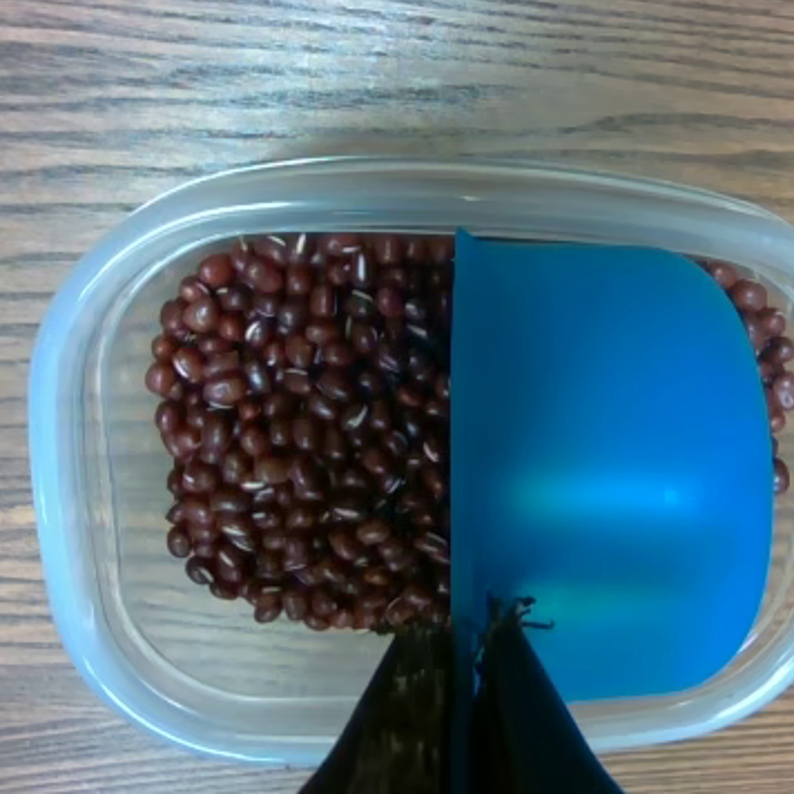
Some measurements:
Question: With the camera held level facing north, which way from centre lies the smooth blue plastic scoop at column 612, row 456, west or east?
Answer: east

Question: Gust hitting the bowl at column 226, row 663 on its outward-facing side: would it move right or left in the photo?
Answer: right

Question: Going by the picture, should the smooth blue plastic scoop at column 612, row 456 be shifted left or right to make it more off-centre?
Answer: right

